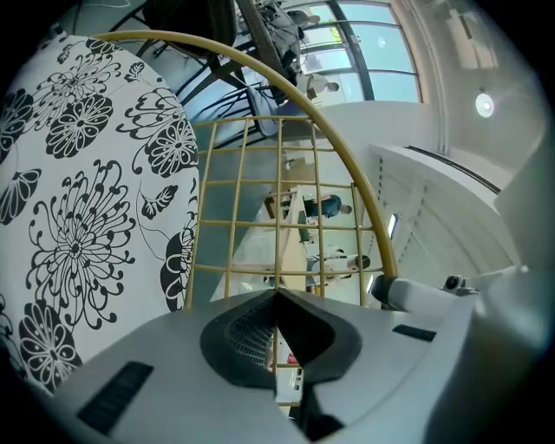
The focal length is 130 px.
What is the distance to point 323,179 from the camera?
11.823 feet

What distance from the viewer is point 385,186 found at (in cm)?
294.0

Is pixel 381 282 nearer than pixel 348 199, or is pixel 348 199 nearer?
pixel 381 282

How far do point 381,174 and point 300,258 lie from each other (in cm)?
378.6

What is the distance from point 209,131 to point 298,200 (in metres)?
1.149

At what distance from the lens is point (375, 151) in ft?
8.471

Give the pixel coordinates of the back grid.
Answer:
(280, 226)

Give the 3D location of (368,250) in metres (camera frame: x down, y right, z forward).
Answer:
(1.075, 3.701, 4.629)

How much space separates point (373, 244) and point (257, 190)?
4845mm

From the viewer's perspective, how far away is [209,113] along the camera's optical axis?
2.651 ft

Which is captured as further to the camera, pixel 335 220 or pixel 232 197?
pixel 335 220

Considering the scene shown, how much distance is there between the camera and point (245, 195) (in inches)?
49.51

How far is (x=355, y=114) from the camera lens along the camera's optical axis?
2411mm

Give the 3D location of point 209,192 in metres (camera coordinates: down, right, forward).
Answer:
(-0.209, -0.455, 0.818)

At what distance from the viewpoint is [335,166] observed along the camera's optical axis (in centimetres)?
331.2

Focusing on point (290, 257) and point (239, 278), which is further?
point (239, 278)

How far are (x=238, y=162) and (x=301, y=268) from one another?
1189 millimetres

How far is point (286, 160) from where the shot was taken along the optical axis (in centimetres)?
332.0
